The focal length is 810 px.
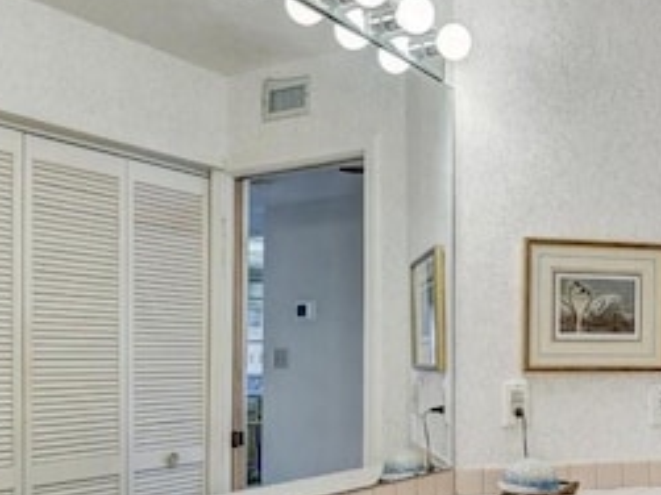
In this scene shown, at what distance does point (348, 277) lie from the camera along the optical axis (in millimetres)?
1794

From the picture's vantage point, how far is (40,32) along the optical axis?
1361 millimetres

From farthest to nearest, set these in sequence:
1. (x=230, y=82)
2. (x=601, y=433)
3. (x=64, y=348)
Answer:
(x=601, y=433) > (x=230, y=82) > (x=64, y=348)

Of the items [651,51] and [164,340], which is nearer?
[164,340]

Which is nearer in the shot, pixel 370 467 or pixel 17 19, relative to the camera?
pixel 17 19

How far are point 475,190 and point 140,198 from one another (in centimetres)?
90

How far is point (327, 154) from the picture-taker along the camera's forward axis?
1786 millimetres

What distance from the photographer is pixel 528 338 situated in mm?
2004

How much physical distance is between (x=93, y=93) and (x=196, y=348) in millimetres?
441

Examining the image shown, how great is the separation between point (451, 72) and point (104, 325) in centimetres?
113

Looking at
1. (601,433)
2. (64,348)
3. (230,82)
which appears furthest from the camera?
(601,433)

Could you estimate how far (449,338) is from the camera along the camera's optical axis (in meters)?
2.00

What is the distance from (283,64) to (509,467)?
105 centimetres

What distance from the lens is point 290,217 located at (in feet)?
5.54

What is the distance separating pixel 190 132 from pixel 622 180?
1.12 m

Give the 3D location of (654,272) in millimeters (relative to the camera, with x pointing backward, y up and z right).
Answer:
(-2021, -59, 849)

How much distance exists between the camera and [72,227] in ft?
4.50

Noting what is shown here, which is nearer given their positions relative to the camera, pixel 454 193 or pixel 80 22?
pixel 80 22

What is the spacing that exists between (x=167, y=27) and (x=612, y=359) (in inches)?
49.9

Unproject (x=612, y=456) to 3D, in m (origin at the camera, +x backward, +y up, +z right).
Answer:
(-1.97, -0.54, 0.73)

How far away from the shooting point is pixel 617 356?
2.00 meters

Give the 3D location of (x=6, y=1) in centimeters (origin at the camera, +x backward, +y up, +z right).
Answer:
(-132, 33, -43)

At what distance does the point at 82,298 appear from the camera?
1366 mm
